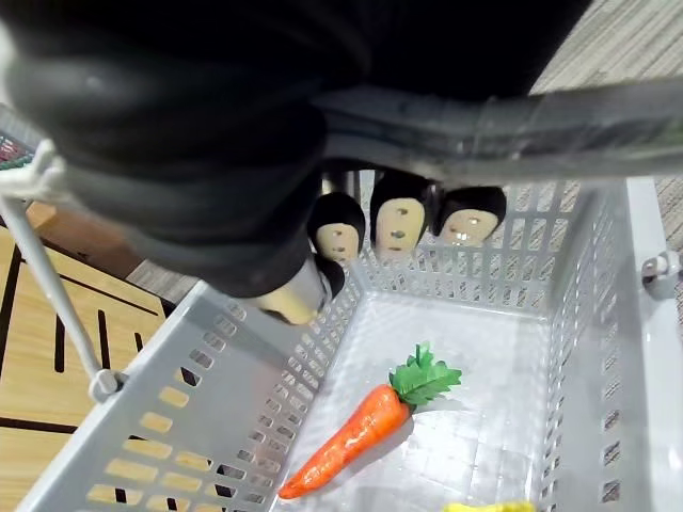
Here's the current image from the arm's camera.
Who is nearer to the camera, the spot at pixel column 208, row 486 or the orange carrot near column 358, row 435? Pretty sure it's the spot at pixel column 208, row 486.
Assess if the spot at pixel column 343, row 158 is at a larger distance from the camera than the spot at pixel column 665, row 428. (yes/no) no
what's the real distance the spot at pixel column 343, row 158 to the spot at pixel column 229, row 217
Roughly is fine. Around 28mm, point to point.
